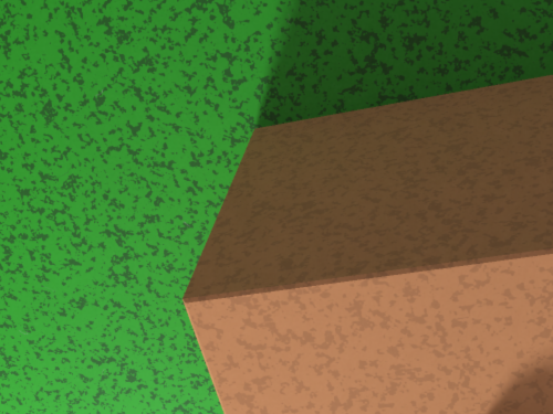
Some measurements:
Input: Estimate the camera's range to the spot at pixel (210, 1). Roughly is fine. Write numbers in words.
Output: Two hundred sixty millimetres
Input: Between the spot at pixel (301, 259) and the spot at pixel (390, 161), which is at greater depth?
Output: The spot at pixel (390, 161)
Input: Tell me the distance from the viewpoint to the box seen at (468, 277). Roughly is fine. Write numbers in words.
Output: One hundred seventy-nine millimetres
Input: Depth order question: does the spot at pixel (217, 316) come after the spot at pixel (392, 39) going away from the camera? (Y/N)
Output: N
Input: what is distance of the spot at pixel (417, 215) to the camera
Roughly is fine. Write numbers in words.
Output: Two hundred millimetres
Input: depth from camera for the spot at pixel (257, 394)
Roughly is fine. Write numbers in words.
Output: Two hundred four millimetres
Input: Roughly how far is the spot at pixel (392, 39) from the box seen at (468, 277) in the actual scene? Roughly is fine. Write numbers in words.
Output: One hundred four millimetres
